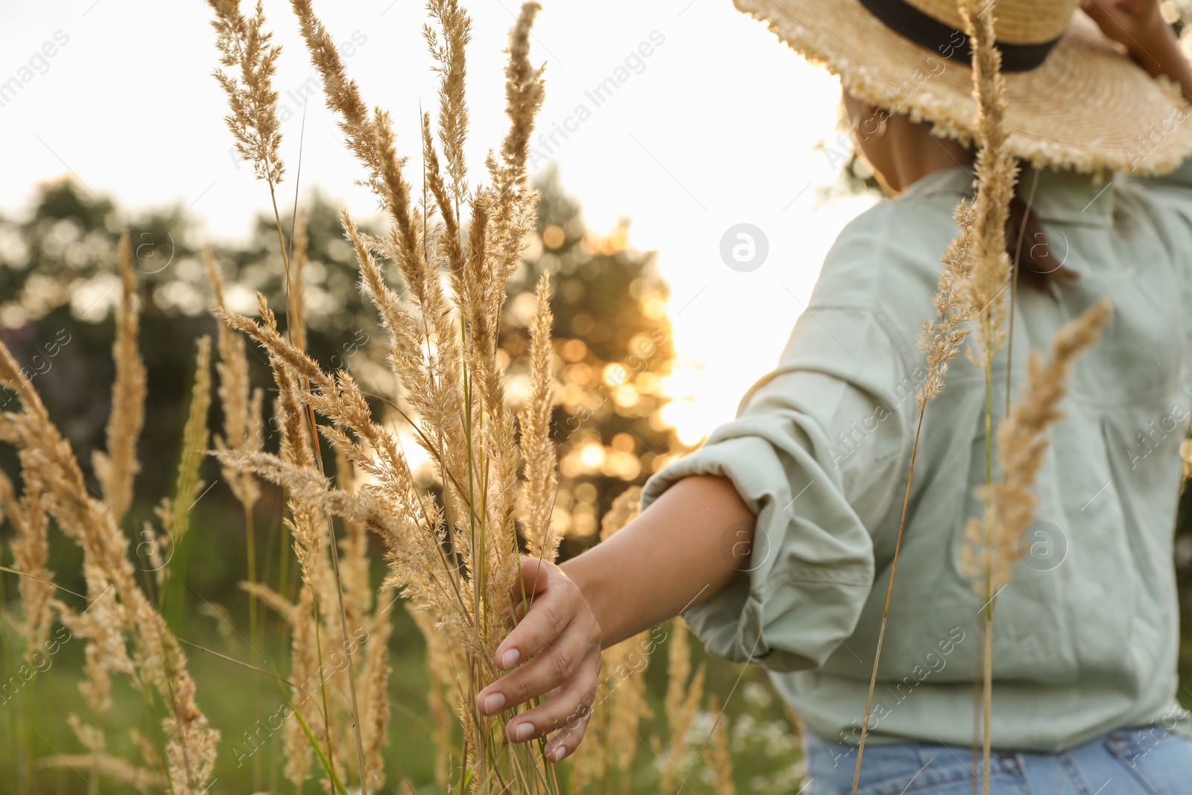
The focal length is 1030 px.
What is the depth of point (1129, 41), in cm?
106.7
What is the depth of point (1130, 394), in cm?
86.2
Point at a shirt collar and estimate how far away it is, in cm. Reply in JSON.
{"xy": [1048, 192], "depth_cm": 90.2}
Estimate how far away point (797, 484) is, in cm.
64.6
